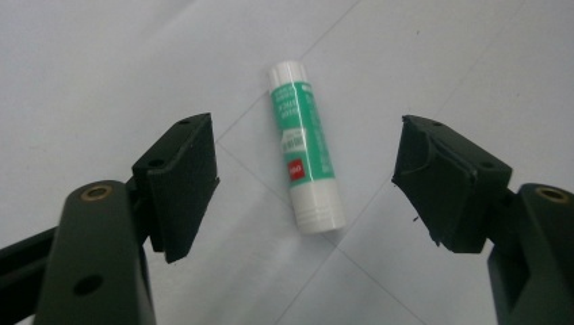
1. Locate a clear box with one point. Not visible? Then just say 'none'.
none
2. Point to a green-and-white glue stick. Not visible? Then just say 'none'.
<303, 157>
